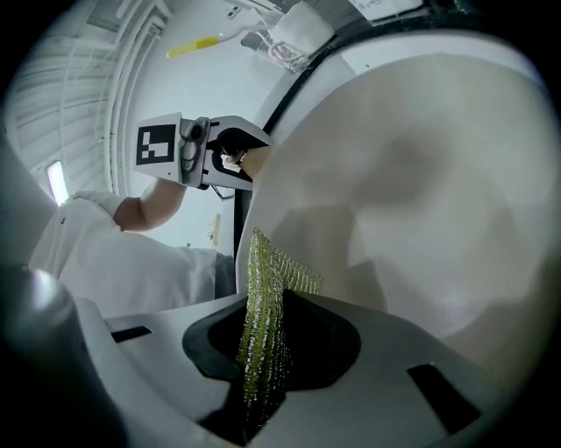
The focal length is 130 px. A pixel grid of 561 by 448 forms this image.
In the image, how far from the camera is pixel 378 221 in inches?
4.88

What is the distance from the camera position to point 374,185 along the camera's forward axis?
13.2 centimetres

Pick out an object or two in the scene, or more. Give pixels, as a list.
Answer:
- pan [412,193]
- yellow-green mesh scrubber [265,319]

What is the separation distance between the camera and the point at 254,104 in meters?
0.43

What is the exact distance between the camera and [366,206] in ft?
0.45

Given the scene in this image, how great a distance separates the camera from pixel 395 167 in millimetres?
115

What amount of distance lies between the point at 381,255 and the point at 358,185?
0.281 feet

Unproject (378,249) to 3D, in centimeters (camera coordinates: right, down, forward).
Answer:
(10.2, 2.7, 11.6)

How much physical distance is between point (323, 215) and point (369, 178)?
0.242 ft

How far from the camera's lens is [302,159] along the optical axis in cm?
15.4

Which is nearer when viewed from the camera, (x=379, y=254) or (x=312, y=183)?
(x=379, y=254)

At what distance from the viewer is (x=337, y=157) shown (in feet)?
0.49

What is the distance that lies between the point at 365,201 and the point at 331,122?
10.3 cm

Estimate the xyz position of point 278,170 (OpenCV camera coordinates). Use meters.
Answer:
(-0.001, -0.065, 0.152)

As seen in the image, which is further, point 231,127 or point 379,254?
point 231,127

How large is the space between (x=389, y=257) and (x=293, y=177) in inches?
5.47

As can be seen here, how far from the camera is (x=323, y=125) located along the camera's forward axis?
13.3 centimetres

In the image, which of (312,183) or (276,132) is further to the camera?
(276,132)
